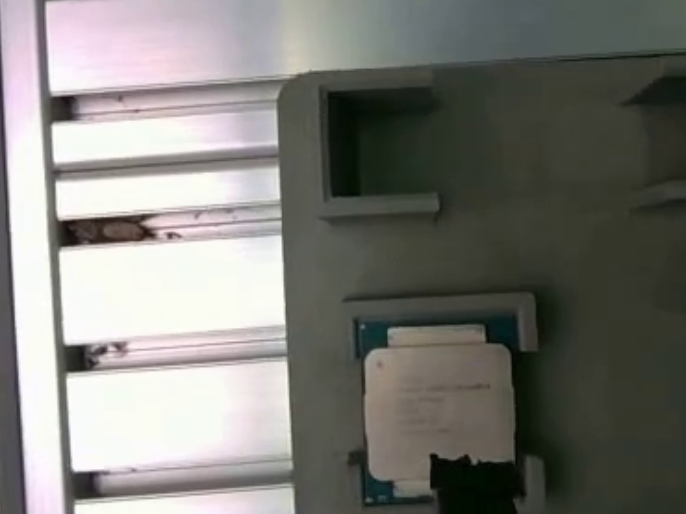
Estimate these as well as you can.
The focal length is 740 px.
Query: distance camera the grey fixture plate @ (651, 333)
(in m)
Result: 0.221 m.
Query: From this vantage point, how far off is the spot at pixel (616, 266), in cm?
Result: 22.1 cm.
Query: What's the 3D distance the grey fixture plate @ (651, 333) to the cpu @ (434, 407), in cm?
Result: 7.2 cm.
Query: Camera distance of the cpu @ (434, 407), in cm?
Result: 21.3 cm.
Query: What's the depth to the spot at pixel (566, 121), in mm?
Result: 221 mm.
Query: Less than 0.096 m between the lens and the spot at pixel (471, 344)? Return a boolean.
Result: False
